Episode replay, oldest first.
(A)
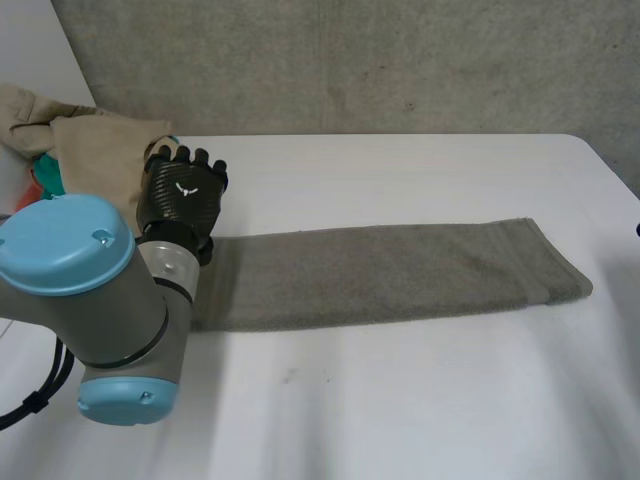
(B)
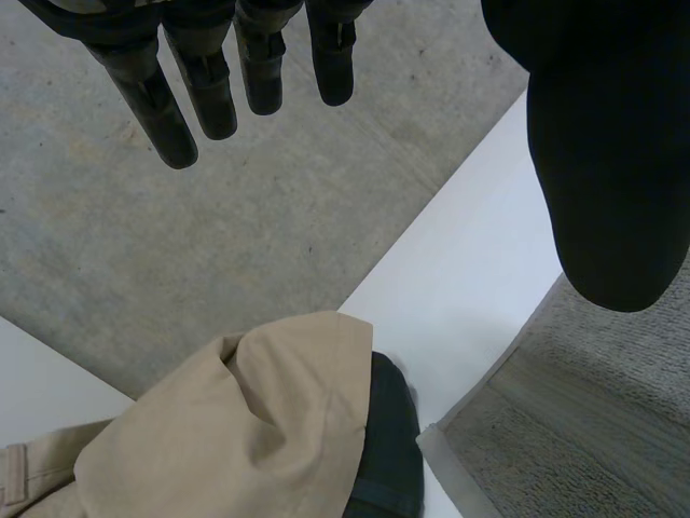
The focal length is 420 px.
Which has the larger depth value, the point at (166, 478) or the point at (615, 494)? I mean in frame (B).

Seen from the camera, of the point at (166, 478) and the point at (615, 494) the further one is the point at (166, 478).

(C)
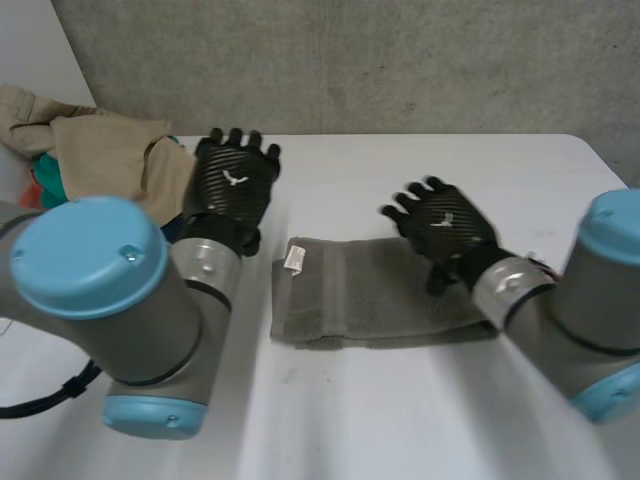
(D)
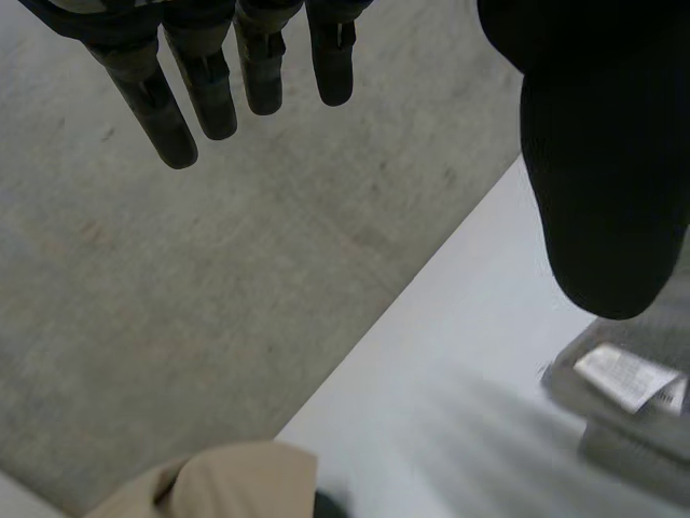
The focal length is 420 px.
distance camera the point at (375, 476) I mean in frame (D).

The depth of the point at (375, 476) is 0.390m.

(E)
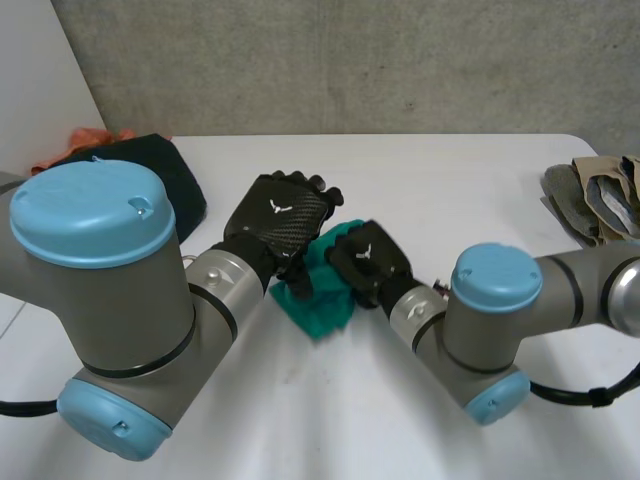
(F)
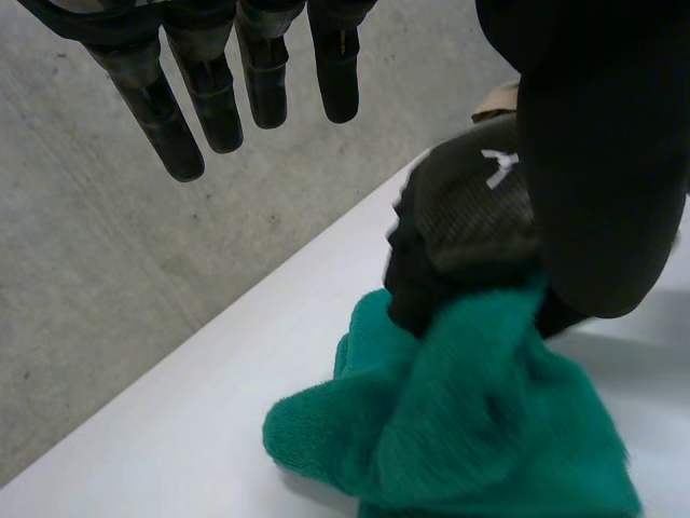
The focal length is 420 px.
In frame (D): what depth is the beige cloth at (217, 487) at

Along the camera's viewing axis, the beige cloth at (217, 487) is 0.346m out.

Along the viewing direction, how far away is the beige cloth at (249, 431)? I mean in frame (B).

From the lens, the beige cloth at (249, 431) is about 0.273m away.

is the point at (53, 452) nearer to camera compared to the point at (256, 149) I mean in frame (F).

yes

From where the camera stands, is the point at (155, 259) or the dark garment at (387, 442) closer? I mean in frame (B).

Between the point at (155, 259) and the dark garment at (387, 442), the one more in the foreground is the dark garment at (387, 442).

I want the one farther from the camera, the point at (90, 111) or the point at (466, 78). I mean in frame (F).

Between the point at (90, 111) and the point at (466, 78), the greater distance from the camera belongs to the point at (466, 78).

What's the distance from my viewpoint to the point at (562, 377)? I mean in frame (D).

The camera sees the point at (562, 377) at a depth of 0.303m.

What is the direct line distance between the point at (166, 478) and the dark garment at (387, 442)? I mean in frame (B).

A string stretched from the point at (166, 478) to the dark garment at (387, 442) would measure 0.153m.

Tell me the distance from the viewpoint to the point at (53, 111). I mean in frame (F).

Along the camera's viewing axis, the point at (53, 111) is 0.566m out.

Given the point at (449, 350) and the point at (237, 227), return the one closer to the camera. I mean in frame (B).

Out of the point at (449, 350) and the point at (237, 227), closest to the camera is the point at (449, 350).

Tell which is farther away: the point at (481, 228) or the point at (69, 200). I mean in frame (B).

Between the point at (481, 228) and the point at (69, 200), the greater distance from the camera belongs to the point at (69, 200).

